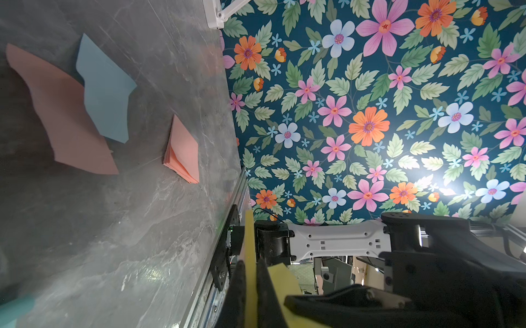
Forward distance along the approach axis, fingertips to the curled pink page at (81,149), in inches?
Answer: 2.7
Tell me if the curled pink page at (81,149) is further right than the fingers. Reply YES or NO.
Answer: NO.
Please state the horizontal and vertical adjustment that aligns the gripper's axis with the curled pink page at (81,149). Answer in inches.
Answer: left: 5.2; up: 1.4
